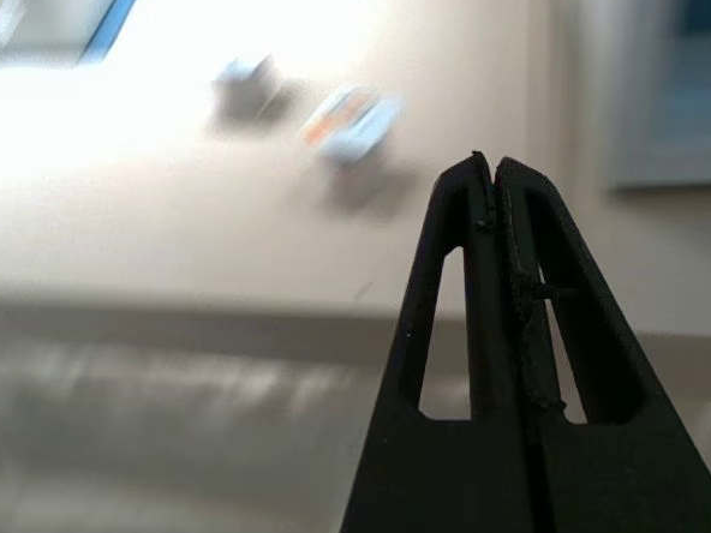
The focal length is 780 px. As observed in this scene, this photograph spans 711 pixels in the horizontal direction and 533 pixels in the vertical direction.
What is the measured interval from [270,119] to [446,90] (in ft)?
0.534

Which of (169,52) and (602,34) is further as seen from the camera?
(169,52)

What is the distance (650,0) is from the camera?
45.5 cm

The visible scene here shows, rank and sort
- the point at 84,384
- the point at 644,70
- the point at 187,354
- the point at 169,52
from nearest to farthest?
the point at 644,70 → the point at 187,354 → the point at 169,52 → the point at 84,384

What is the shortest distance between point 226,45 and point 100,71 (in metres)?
0.128

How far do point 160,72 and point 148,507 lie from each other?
560 mm

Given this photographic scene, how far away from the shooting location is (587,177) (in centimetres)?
61.4

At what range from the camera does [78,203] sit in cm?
67.7

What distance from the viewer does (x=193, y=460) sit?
3.271 ft

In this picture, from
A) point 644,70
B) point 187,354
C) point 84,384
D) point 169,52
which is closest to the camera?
point 644,70

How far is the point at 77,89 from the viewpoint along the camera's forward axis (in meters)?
0.789

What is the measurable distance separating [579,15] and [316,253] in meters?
0.334

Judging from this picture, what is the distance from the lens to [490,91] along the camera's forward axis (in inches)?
27.51

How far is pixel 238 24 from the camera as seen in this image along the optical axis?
0.830 m

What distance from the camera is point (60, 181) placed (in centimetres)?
70.0

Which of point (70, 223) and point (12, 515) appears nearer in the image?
point (70, 223)

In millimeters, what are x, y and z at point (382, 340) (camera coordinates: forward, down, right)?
(581, 54, 21)

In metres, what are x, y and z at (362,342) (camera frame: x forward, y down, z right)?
(0.588, 0.056, 0.006)

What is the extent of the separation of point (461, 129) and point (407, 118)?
2.00 inches

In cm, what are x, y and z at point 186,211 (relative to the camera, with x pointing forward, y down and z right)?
(65.2, -4.6, -13.6)

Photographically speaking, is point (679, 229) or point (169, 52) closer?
point (679, 229)

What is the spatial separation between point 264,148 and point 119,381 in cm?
40.9

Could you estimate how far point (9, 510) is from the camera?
3.504 feet
